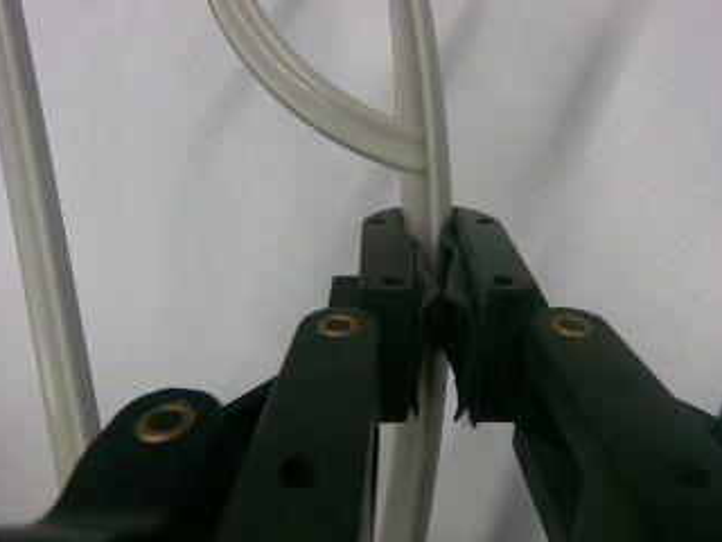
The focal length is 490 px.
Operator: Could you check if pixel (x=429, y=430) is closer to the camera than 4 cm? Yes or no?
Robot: No.
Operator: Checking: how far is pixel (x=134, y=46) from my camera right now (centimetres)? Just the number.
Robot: 22.8
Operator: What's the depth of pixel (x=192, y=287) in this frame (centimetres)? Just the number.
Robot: 17.5
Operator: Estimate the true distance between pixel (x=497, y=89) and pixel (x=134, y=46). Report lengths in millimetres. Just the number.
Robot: 167
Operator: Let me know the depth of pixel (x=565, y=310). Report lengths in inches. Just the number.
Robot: 3.1
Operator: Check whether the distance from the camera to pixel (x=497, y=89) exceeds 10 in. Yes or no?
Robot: No.
